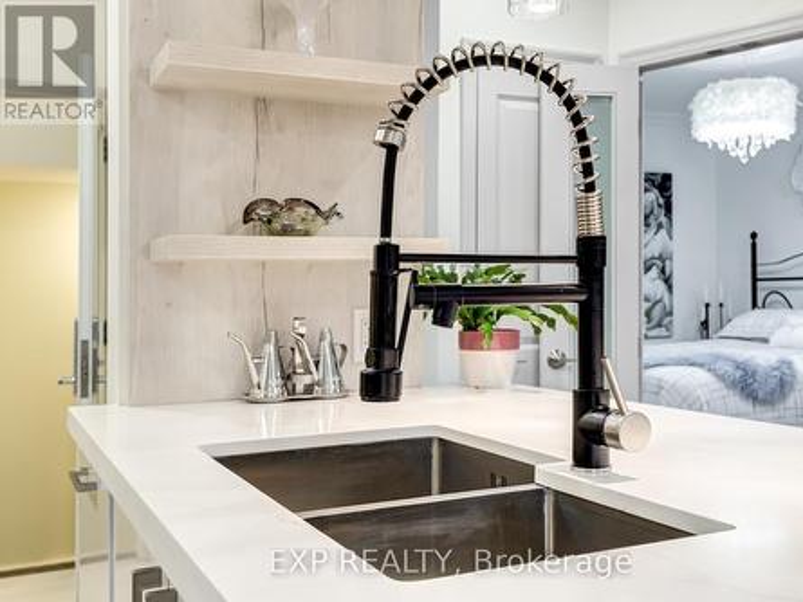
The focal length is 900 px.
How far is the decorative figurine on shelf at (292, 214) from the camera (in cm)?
204.3
